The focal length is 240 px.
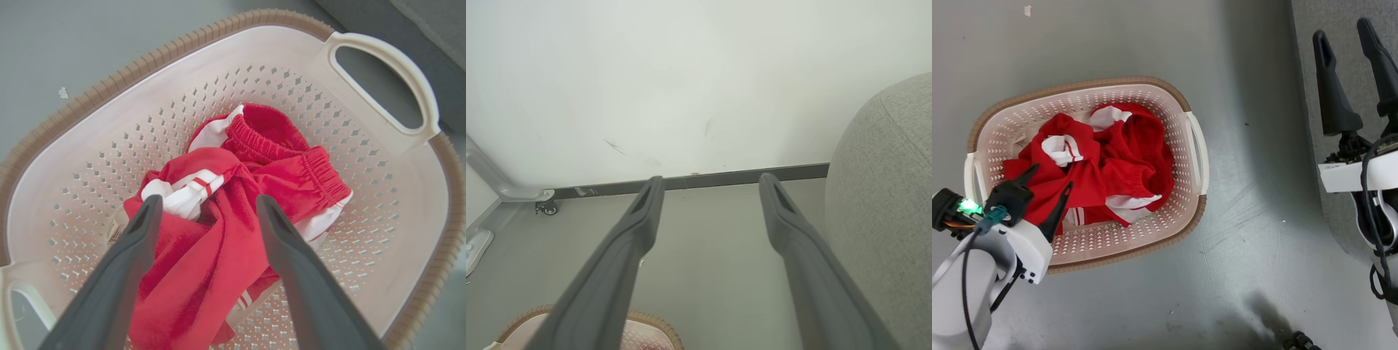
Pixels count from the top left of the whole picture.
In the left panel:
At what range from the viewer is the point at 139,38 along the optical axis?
0.364 metres

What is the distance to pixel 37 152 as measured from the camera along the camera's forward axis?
0.140 meters

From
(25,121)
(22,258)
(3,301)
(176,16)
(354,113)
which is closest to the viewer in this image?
(3,301)

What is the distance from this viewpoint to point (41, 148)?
141 millimetres

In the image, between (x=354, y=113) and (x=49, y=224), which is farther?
(x=354, y=113)

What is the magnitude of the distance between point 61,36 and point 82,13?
59 millimetres

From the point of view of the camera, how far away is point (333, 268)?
216mm

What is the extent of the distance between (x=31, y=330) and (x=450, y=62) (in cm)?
53.3

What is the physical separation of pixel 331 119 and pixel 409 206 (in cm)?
8.8

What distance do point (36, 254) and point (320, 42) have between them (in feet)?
0.836

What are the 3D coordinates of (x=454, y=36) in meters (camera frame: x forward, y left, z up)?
(0.253, -0.237, 0.149)

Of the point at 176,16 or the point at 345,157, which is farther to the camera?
the point at 176,16

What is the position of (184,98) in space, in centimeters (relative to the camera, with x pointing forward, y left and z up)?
(19.7, 4.0, 6.4)

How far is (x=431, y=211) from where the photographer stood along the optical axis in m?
0.171

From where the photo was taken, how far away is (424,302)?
5.54 inches

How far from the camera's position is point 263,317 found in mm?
229

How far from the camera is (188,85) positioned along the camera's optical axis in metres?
0.189
